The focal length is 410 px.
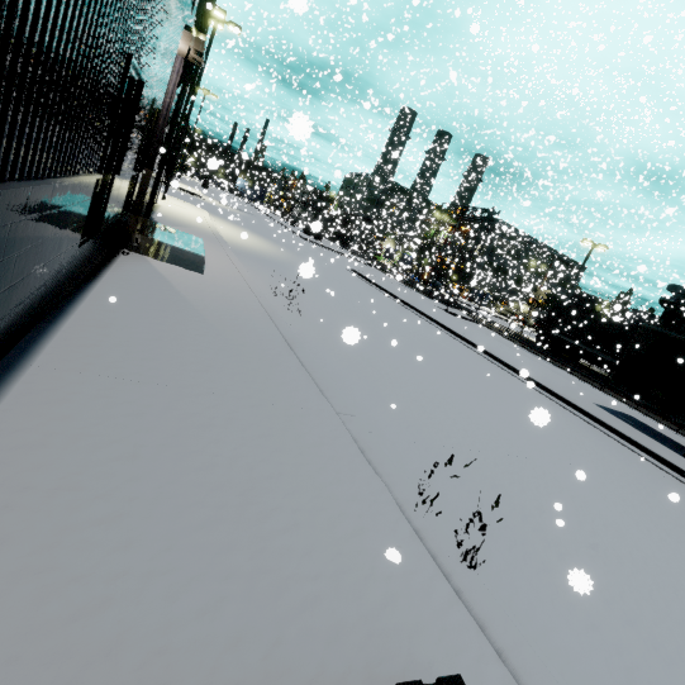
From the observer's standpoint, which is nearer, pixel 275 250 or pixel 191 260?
pixel 191 260

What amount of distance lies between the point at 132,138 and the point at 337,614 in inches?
307

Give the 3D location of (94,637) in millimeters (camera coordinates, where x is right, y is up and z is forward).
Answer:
(-1235, -1468, 2095)

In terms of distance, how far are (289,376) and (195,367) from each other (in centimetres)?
147

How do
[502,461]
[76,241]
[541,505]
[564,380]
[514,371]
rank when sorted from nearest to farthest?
[76,241]
[541,505]
[502,461]
[514,371]
[564,380]

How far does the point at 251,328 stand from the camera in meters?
7.68

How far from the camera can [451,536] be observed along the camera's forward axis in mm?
4405

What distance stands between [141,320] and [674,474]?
1402 centimetres

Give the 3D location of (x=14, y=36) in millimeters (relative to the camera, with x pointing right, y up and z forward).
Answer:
(-1825, 1710, 2246)

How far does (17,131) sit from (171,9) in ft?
20.2

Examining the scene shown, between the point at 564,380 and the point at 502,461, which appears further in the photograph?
the point at 564,380

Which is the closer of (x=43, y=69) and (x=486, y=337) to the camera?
(x=43, y=69)

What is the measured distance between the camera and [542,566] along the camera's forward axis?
471 cm

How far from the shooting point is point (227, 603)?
8.28 ft

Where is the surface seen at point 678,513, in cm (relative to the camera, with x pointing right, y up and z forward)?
(706, -358, 848)

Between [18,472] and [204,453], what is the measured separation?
1.32 meters

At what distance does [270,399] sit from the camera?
5281mm

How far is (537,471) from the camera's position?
7.47m

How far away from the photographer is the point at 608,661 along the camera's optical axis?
3727 mm

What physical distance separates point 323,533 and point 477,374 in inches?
452

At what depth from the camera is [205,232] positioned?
57.3 feet

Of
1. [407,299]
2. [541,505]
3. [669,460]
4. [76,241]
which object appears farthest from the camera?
[407,299]

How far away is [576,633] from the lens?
3891 millimetres
